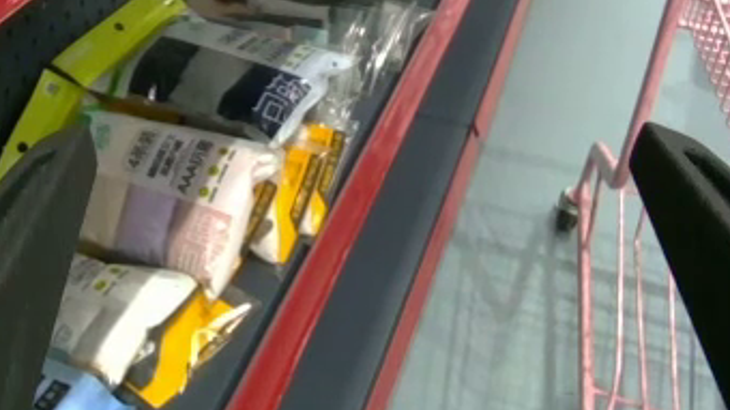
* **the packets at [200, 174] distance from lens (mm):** 552
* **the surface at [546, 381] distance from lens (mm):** 1104
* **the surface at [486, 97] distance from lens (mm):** 1354
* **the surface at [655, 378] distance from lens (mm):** 1107
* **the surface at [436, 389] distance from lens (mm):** 1071
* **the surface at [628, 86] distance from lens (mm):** 1624
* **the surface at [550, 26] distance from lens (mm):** 1749
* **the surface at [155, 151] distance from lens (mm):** 567
